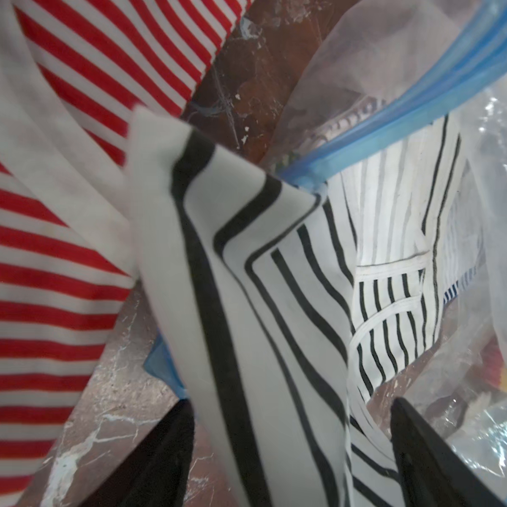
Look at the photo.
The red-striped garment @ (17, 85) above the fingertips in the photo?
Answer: yes
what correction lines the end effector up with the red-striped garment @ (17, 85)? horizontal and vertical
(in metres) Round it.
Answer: left: 0.08; up: 0.09
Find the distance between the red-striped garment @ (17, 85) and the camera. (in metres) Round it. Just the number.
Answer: 0.08
